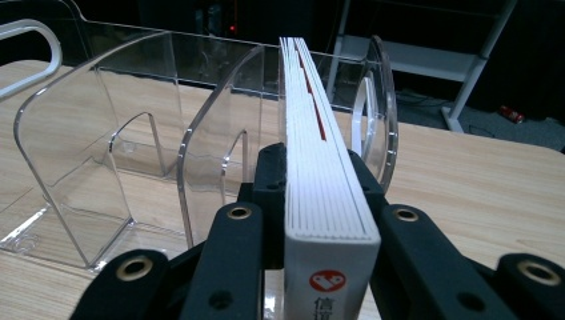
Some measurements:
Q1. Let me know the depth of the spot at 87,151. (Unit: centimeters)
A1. It's about 17.1 cm away.

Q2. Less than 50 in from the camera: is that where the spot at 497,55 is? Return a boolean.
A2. false

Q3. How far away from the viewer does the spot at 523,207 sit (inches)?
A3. Estimated at 11.0 in.

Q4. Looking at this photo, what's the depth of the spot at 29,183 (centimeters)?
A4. Around 26.0 cm.

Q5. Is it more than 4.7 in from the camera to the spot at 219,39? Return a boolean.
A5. true

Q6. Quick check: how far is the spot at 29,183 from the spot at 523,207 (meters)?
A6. The distance is about 0.464 m.

